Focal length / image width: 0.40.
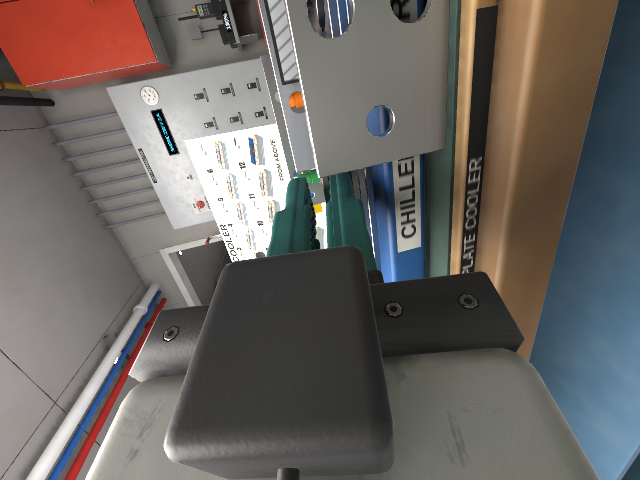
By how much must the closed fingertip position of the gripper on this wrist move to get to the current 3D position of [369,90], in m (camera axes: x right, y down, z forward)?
(0.018, -0.031, -0.053)

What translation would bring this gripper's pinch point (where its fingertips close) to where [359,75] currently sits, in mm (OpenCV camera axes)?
(13, -35, -56)

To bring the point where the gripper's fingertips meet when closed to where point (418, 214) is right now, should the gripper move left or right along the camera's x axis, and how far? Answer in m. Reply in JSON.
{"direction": "right", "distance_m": 0.051}

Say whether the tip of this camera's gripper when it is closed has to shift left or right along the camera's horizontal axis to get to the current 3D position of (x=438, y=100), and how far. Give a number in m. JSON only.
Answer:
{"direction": "right", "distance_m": 0.047}

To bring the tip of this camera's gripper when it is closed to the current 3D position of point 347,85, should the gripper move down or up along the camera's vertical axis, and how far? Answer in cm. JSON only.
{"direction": "up", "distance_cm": 3.2}

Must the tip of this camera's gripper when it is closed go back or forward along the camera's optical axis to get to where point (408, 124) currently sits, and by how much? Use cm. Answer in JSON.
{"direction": "back", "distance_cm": 4.5}

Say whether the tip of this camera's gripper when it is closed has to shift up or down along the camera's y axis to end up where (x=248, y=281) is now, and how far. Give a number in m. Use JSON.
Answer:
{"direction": "down", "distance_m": 0.034}

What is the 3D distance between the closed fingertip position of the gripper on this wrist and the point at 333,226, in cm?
4.9

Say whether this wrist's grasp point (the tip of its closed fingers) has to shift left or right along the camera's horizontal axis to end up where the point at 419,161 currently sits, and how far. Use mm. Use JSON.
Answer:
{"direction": "right", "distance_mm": 47}

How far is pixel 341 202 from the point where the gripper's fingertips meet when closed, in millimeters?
37

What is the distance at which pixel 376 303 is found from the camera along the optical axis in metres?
0.070

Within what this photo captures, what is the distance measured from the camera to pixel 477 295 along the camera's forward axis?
2.61 inches

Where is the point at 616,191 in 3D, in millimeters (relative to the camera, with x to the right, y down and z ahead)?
(264, -43, 240)

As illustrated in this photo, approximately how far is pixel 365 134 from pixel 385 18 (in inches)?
1.49

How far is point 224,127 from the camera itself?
161.0 cm

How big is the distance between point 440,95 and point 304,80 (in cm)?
5.5

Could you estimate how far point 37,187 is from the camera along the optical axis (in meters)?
1.395

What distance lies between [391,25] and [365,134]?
36 mm

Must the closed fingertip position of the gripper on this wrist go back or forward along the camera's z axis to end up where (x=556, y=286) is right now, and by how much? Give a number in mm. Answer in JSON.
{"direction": "forward", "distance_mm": 166}

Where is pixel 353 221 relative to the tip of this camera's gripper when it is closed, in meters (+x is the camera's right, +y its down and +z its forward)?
(0.012, 0.018, -0.045)
